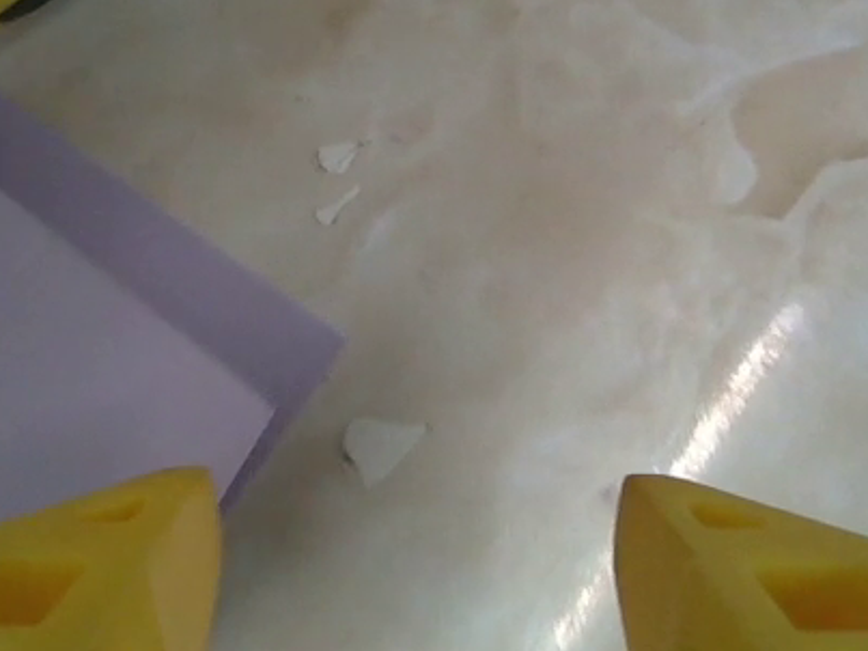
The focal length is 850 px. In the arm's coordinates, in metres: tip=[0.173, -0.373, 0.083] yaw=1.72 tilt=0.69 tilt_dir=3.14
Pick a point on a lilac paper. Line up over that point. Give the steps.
Lilac paper: at (283, 350)
Where the gripper would land: (372, 467)
Gap right in the image: about -0.017 m
Gap up in the image: about 0.022 m
Image right, in the arm's axes = (cos(yaw), sin(yaw)) = (cos(1.72), sin(1.72)) = (-0.149, 0.989)
Image up, in the arm's axes = (-sin(yaw), cos(yaw)) = (-0.989, -0.149)
Move = gap right * image right + gap up * image up = -0.017 * (-0.149, 0.989) + 0.022 * (-0.989, -0.149) = (-0.019, -0.020) m
Target = tip + move = (0.173, -0.373) + (-0.019, -0.020) = (0.154, -0.393) m
Distance to move = sqrt((-0.019)^2 + (-0.020)^2) = 0.028 m
Lined up to begin with (within 0.02 m)? 0.028 >= 0.02, so no
